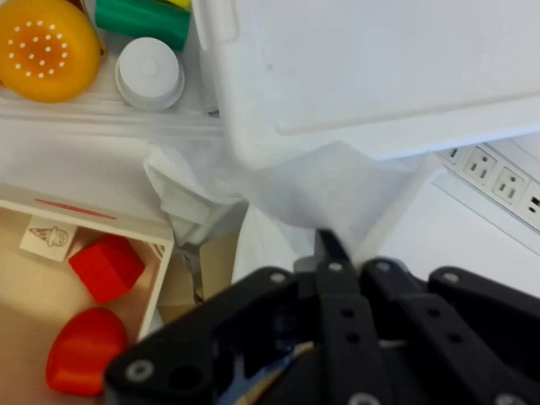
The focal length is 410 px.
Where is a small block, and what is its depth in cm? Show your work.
Pixel: (48, 237)
Edges: (26, 230), (70, 245)
Size in the image = sqrt((70 - 26)^2 + (245 - 230)^2) = 46 px
True size ≈ 3.1 cm
Distance from the camera = focal length * true size / size in the image = 410 * 3.1 / 46 = 27.6 cm
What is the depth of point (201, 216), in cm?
30.5
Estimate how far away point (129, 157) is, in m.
0.325
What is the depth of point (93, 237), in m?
0.316
